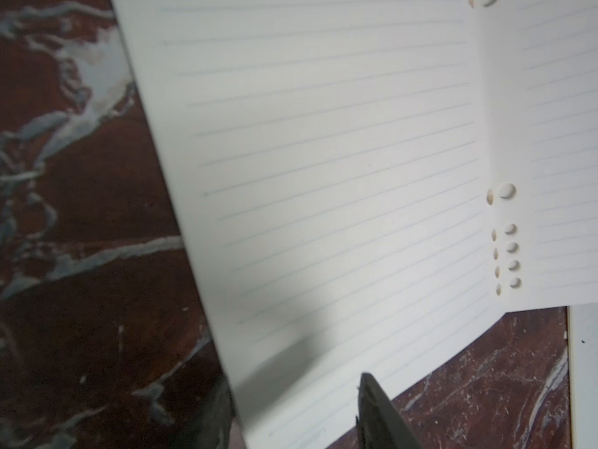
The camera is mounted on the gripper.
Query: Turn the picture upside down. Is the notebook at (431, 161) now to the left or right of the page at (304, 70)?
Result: Left.
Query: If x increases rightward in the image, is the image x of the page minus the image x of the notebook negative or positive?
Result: Negative.
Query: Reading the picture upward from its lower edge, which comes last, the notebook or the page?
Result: The page.
